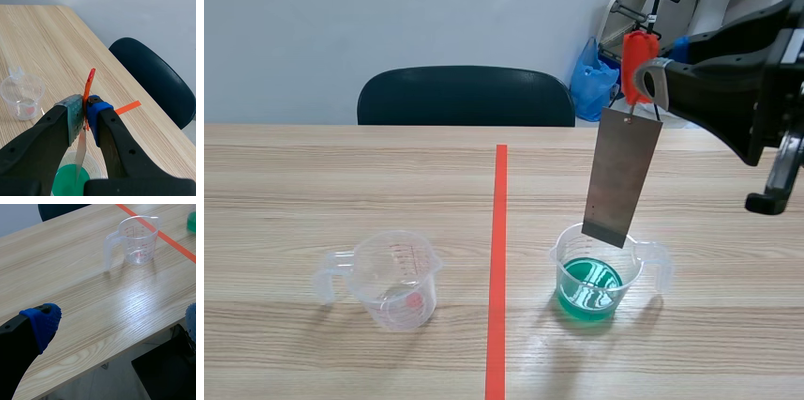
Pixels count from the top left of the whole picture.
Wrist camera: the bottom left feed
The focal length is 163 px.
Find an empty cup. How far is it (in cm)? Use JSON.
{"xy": [136, 240], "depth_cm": 33.7}
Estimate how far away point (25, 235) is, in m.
0.576
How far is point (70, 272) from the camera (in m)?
0.425
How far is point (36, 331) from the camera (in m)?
0.087
